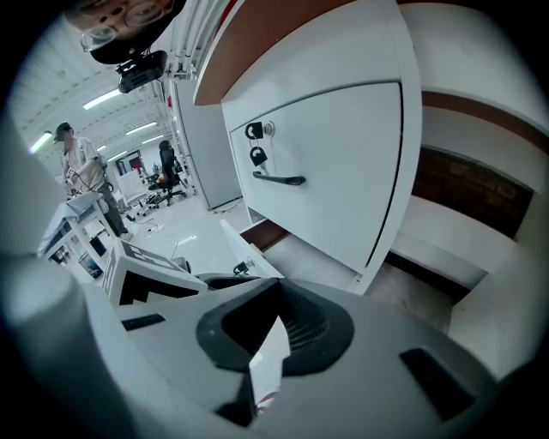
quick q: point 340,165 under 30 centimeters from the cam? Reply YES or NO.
YES.

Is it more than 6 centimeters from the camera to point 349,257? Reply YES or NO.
YES.

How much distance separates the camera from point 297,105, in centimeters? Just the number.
11.1

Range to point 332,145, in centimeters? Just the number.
10.7

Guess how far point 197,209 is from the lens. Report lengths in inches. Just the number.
62.0

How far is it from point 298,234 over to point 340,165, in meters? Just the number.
0.132

